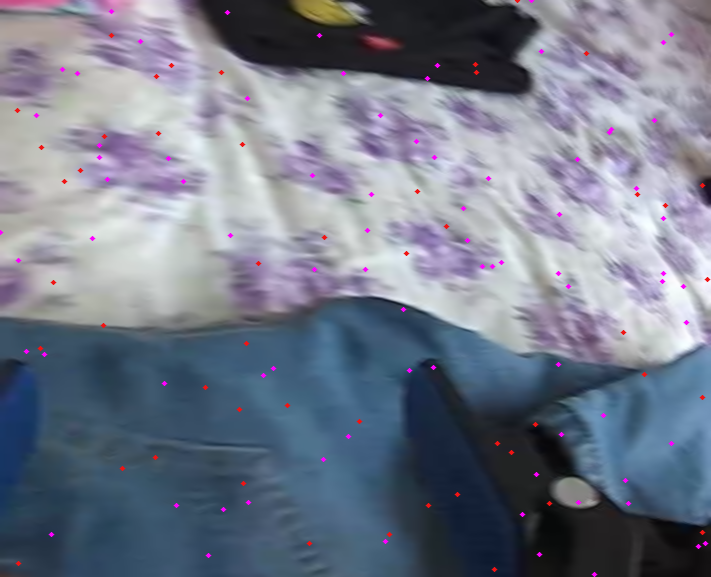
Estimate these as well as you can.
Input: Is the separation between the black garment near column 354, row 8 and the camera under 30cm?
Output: No.
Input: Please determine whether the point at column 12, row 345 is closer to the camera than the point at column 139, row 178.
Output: Yes.
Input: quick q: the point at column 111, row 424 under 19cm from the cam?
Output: Yes.
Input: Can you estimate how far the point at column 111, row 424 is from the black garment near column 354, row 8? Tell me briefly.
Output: The distance is about 34.9cm.
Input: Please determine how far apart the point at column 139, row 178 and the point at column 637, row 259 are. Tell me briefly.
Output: Around 33.8cm, point to point.
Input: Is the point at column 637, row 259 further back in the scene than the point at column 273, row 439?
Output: Yes.
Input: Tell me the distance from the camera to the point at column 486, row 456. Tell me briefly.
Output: Maybe 9.1cm.
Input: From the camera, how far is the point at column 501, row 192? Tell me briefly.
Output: 37.3cm, roughly.
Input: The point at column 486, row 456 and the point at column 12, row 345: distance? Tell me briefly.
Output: About 12.0cm, straight-line.
